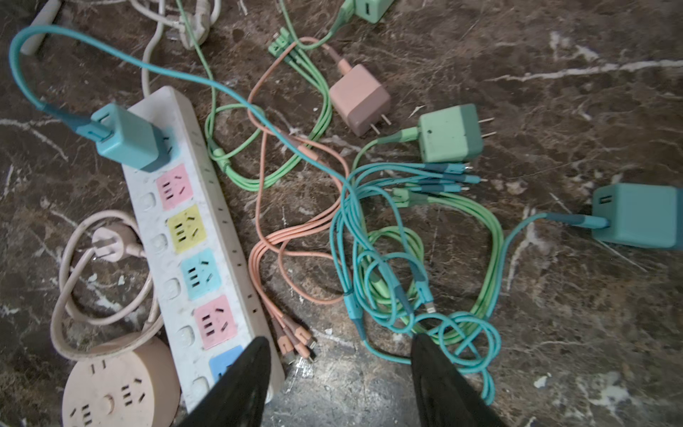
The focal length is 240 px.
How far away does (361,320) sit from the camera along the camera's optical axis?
0.205m

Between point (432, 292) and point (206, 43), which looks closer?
point (432, 292)

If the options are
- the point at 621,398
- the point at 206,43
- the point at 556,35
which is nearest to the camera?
the point at 621,398

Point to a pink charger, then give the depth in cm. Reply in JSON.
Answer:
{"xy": [360, 100], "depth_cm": 21.3}

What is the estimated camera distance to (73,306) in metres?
0.260

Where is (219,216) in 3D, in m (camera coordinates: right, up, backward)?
(-0.115, -0.006, -0.227)

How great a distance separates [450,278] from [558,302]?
0.274 ft

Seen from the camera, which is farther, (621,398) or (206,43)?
(206,43)

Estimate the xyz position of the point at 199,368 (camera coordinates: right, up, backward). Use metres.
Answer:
(-0.121, -0.126, -0.204)

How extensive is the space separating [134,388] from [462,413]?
28.4cm

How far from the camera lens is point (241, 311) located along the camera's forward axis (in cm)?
20.4

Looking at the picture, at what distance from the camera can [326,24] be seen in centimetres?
26.0

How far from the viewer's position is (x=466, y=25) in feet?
0.769

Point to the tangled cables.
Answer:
(421, 288)

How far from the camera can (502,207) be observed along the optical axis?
8.22 inches

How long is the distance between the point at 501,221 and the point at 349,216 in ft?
0.432

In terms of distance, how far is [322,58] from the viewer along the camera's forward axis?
255mm

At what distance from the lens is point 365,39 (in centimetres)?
25.0

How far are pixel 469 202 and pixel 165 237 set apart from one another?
278 millimetres
